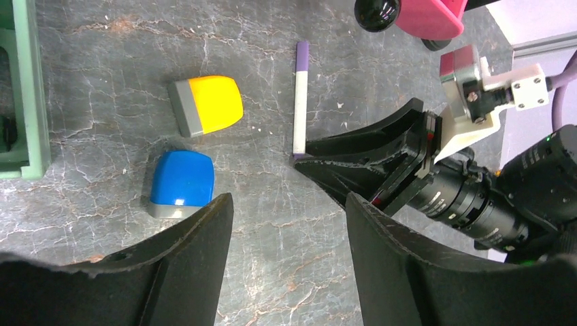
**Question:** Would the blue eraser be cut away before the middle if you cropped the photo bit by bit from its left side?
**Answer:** yes

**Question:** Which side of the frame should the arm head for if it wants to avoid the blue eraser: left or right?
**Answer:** right

